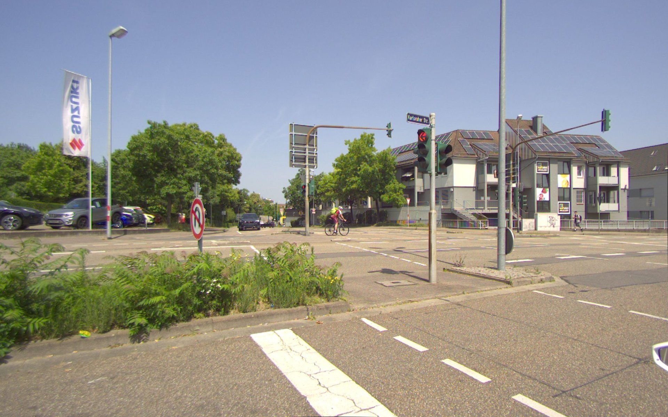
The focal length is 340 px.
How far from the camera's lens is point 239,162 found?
6138cm

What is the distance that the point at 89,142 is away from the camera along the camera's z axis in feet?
60.2

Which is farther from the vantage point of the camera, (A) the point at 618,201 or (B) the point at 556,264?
(A) the point at 618,201

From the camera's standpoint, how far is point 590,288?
6.96 meters

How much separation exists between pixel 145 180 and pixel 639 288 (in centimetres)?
2696

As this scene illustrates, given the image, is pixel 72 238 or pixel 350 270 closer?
pixel 350 270

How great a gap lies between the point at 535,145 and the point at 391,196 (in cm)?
1705

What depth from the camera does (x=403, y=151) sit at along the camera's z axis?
5007cm

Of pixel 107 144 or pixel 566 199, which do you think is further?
pixel 566 199

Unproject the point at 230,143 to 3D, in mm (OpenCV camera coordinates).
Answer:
(-19935, -12263, 64360)

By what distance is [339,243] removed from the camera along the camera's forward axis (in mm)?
14935

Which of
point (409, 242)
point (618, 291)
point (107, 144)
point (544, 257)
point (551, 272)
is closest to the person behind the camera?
point (618, 291)

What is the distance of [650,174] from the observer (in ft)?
163

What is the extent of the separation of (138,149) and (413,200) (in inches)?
1200

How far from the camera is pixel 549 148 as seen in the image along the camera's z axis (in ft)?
128

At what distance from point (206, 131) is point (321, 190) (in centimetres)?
2050

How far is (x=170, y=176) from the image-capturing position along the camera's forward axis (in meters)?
25.5

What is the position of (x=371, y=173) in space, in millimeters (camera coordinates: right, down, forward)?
(4162, -4351, 41534)

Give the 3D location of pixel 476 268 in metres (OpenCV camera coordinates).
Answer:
(3.39, 1.33, 8.32)

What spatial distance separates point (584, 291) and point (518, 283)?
1139mm

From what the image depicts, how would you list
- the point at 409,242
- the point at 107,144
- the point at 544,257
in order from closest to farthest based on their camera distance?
1. the point at 544,257
2. the point at 409,242
3. the point at 107,144

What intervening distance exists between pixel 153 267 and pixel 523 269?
795 cm

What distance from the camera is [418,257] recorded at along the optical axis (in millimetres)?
10778
